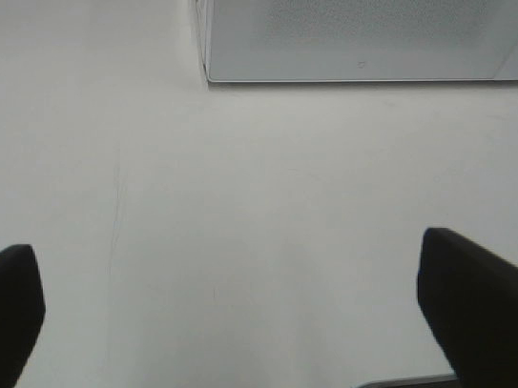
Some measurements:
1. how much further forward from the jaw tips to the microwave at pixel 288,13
Something like 0.390 m.
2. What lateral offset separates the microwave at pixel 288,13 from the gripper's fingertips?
It comes to 0.061 m right.
